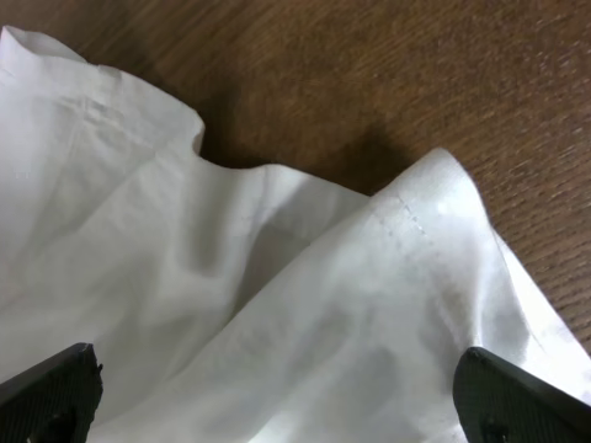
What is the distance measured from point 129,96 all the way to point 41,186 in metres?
0.059

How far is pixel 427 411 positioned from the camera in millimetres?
113

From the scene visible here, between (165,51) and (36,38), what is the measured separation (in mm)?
51

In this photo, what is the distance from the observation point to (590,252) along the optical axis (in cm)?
10.3

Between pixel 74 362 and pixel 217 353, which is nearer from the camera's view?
pixel 74 362

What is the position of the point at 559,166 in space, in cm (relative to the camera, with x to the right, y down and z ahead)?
(6.7, -1.4, 10.4)

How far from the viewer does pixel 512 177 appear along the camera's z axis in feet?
0.354

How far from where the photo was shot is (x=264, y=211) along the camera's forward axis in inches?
5.11

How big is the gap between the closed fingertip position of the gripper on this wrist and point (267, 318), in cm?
2.7

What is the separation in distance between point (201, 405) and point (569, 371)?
0.353 feet

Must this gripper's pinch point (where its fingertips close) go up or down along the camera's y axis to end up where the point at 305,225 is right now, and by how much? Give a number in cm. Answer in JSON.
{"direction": "up", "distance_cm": 3.3}

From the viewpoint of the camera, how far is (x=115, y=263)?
0.499 ft

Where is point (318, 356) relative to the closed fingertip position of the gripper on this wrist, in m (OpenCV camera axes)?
(0.011, 0.006, 0.026)

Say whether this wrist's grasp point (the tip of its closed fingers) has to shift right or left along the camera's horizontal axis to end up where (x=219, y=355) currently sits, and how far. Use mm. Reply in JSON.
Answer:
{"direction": "left", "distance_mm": 20}

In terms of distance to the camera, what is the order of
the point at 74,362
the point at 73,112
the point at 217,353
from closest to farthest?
1. the point at 74,362
2. the point at 217,353
3. the point at 73,112

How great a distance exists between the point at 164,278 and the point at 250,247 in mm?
35

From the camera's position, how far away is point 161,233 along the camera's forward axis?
0.142 meters

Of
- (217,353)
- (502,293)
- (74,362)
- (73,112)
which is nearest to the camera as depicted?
(74,362)

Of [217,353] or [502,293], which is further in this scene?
[217,353]

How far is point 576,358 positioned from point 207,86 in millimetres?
135

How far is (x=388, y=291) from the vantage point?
0.363 ft

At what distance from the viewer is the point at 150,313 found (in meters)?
0.146

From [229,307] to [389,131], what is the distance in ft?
0.252

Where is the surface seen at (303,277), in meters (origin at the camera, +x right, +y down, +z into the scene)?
(0.002, 0.016, 0.115)

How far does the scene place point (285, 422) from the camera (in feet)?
0.419

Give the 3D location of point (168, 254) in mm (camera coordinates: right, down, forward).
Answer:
(-46, 12, 141)

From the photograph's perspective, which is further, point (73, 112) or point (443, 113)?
point (73, 112)
